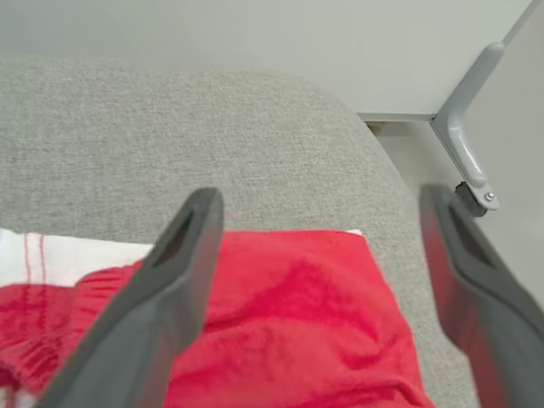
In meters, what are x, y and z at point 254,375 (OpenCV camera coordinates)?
(-0.005, 0.054, 0.164)

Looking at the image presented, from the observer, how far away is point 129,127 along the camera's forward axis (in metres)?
0.272

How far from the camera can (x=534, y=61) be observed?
153.0 cm

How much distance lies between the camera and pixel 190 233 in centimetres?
9.6

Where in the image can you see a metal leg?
[470, 154]

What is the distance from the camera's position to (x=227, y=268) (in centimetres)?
18.9

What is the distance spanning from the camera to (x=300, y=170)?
0.295 meters

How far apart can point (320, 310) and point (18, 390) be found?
10.1 centimetres

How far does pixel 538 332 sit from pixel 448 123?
86.8 centimetres

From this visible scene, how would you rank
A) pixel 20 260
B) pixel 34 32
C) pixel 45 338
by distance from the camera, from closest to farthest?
1. pixel 45 338
2. pixel 20 260
3. pixel 34 32

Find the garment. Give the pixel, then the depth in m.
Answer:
(303,366), 0.168 m

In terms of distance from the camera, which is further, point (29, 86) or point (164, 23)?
point (164, 23)

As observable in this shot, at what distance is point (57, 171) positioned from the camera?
238mm

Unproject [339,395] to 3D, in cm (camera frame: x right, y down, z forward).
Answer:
(2.2, 6.1, 16.4)

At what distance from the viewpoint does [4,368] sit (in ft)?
0.508

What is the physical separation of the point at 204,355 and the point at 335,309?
0.170 ft

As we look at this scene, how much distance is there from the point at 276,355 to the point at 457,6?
65.9 centimetres

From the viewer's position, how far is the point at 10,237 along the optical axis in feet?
0.628

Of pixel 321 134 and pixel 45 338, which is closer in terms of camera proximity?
pixel 45 338
